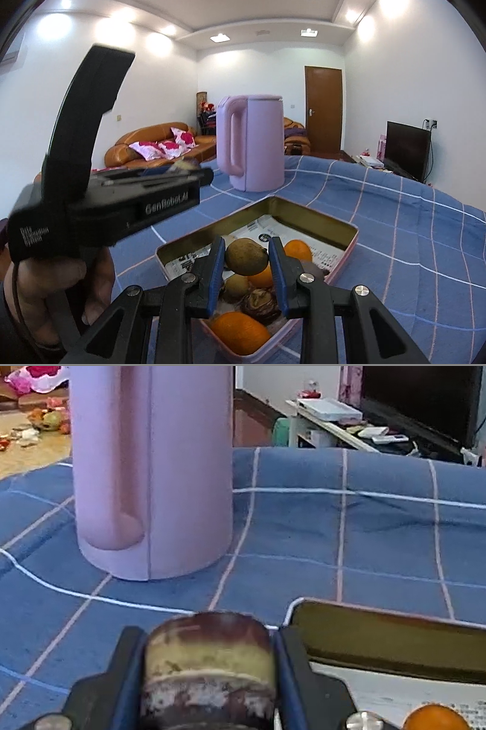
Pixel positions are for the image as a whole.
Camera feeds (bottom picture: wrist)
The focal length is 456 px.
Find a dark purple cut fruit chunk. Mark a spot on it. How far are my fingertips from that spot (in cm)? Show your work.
Where the fingertips would meet: pixel (207, 643), depth ≈ 13.1 cm
Dark purple cut fruit chunk: pixel (207, 697), depth ≈ 9.1 cm
Forward = object depth - fingertip depth = 9.1 - 13.1 = -4.0 cm
Right of the fingertips ≈ 0.0 cm
Down from the fingertips ≈ 0.2 cm
Total distance = sqrt(forward^2 + right^2 + down^2) = sqrt((-4.0)^2 + 0.0^2 + 0.2^2) = 4.0 cm
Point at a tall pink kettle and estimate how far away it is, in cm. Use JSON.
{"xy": [152, 433], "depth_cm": 30.3}
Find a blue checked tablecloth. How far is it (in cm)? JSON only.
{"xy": [446, 537], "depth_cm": 37.6}
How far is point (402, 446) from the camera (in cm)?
170.8
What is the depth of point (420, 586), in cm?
33.9
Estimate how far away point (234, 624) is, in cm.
10.5
